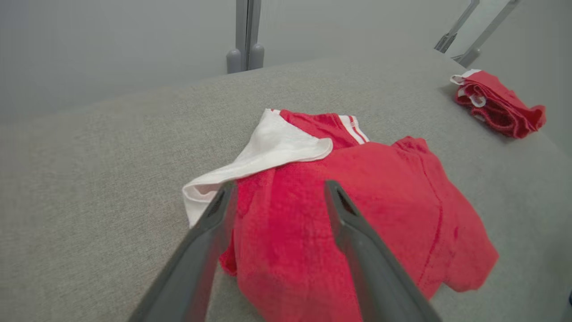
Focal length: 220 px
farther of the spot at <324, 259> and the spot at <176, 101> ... the spot at <176, 101>
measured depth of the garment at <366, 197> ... 14.9 centimetres
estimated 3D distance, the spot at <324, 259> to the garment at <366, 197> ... 4.9 centimetres
